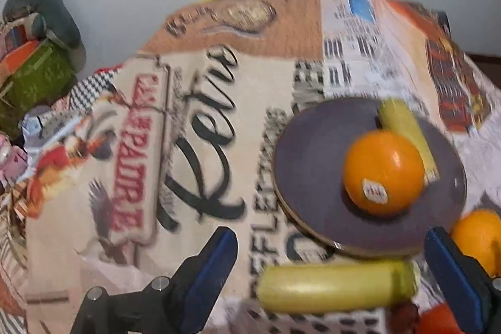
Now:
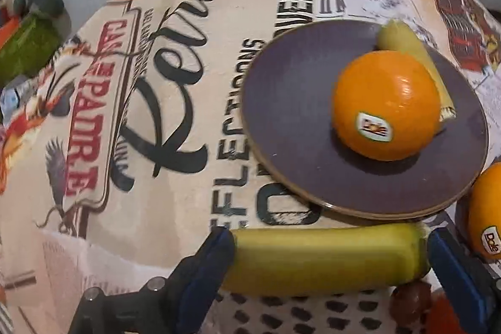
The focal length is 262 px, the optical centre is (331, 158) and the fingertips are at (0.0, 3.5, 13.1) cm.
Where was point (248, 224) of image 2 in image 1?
[281, 263]
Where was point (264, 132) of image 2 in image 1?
[290, 191]
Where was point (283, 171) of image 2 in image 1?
[305, 220]
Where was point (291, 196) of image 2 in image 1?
[313, 241]
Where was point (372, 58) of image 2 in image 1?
[374, 141]
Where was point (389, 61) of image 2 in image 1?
[386, 143]
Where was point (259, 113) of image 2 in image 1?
[286, 176]
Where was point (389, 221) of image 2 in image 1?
[386, 257]
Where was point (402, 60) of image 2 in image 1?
[394, 139]
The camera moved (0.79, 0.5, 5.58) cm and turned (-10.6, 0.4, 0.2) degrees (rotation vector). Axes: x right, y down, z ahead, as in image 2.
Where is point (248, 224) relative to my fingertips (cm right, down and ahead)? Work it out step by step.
In image 1: (281, 263)
Lens distortion: small
Corrected for the turn = (281, 263) rotated by (10.6, -0.4, -0.2) degrees = (282, 210)
Disparity in x = 282 - 248 = 34 px
Pixels from centre = 282 - 331 = -49 px
Depth = (focal length * move right - pixels from centre * move ahead) / disparity = (262 * 0.79 - (-49) * 5.58) / 34 = (206.98 - (-273.42)) / 34 = 480.4 / 34 = 14.1 cm
Right of the camera ~ -4.7 cm
Down from the camera ~ 3.8 cm
From the fingertips = (right, down, depth) - fingertips = (-4.7, 3.8, 14.1) - (0.0, 3.5, 13.1) = (-4.7, 0.3, 1.0) cm
Between the fingers? maybe
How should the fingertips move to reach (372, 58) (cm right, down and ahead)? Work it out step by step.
In image 1: (374, 141)
Lens distortion: too large to triangulate
Depth ~ 14.2 cm
Right of the camera ~ 2.4 cm
Down from the camera ~ -5.7 cm
From the fingertips = (right, down, depth) - fingertips = (2.4, -5.7, 14.2) - (0.0, 3.5, 13.1) = (2.4, -9.2, 1.1) cm
Between the fingers? no
